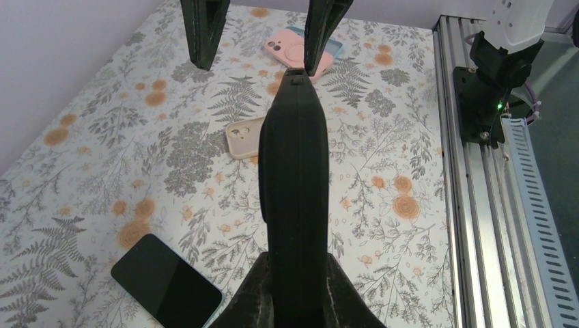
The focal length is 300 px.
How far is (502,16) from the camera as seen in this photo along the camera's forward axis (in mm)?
412

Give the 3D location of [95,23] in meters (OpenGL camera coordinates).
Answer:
(-0.403, 0.289, -0.605)

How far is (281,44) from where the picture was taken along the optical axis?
675mm

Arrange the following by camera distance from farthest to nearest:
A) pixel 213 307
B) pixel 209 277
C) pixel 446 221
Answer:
1. pixel 446 221
2. pixel 209 277
3. pixel 213 307

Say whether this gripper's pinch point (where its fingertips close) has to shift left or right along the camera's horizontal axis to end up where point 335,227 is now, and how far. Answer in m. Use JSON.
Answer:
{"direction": "right", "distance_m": 0.063}

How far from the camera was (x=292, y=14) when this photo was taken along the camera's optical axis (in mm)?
751

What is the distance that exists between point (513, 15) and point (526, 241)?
31.2 centimetres

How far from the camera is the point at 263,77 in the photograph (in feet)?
2.01

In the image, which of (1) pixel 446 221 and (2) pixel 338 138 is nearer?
(1) pixel 446 221

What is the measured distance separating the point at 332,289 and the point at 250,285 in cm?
1.9

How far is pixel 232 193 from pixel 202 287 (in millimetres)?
141

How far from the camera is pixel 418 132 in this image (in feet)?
1.74

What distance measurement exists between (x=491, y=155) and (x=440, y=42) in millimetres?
336

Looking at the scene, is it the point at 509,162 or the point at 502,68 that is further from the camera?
the point at 509,162

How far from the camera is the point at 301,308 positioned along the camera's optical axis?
6.6 cm

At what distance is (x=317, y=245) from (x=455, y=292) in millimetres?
409

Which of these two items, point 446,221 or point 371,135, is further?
point 371,135

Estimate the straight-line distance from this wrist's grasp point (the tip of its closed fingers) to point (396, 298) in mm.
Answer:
340

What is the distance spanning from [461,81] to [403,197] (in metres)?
0.31

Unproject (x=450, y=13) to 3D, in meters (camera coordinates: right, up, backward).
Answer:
(0.402, 0.377, -0.737)

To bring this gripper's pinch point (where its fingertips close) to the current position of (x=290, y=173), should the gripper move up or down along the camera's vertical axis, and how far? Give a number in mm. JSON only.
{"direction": "up", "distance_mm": 32}

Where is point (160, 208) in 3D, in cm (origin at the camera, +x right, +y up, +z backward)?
(-19.6, -6.9, -44.5)

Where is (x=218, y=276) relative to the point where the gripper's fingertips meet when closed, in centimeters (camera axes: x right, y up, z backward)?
(-9.7, -11.5, -29.5)

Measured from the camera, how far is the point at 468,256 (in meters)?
0.41

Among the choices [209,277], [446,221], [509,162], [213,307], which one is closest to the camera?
[213,307]

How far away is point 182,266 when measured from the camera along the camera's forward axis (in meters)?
0.39

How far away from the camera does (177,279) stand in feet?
1.24
